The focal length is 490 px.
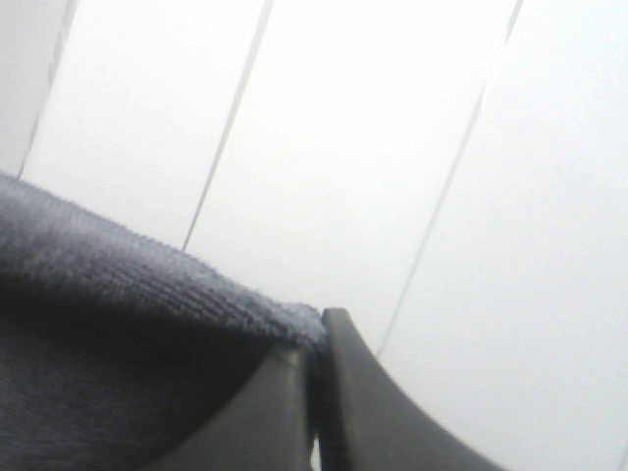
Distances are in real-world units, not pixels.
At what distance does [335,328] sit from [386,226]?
0.57m

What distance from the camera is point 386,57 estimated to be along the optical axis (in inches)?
25.02

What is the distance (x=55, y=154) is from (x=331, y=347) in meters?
0.74

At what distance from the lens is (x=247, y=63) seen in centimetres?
66.2

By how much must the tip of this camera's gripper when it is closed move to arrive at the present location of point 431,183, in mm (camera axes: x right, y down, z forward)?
(154, -78, 528)

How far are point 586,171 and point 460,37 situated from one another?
9.08 inches

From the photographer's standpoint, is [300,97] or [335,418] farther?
[300,97]

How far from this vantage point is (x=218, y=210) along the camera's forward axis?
68.9 centimetres

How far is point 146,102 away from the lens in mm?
691

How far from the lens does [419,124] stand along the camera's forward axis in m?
0.64

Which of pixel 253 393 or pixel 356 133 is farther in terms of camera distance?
pixel 356 133

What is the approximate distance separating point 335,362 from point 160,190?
0.66 meters

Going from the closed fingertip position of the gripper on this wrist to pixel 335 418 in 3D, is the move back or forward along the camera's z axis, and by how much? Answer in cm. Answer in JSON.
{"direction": "back", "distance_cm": 3.9}

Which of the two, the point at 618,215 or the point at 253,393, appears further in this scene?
the point at 618,215

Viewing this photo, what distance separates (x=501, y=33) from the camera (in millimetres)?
612

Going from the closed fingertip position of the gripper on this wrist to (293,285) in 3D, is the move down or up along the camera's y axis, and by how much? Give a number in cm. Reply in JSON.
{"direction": "down", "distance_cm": 6.2}

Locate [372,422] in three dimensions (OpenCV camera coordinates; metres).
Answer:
(0.008, 0.030, 0.072)

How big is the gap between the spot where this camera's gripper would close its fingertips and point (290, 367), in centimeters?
3.3

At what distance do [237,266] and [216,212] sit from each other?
3.25 inches

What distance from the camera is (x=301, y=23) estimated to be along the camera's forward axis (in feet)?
2.12

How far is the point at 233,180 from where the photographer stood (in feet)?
2.23

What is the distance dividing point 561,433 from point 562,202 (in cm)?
31.2

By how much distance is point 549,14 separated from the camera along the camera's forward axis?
1.964 ft

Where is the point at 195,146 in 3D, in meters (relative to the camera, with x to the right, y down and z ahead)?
(-0.167, -0.101, 0.692)

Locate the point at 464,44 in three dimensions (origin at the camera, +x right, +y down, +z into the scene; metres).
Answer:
(0.188, -0.218, 0.620)
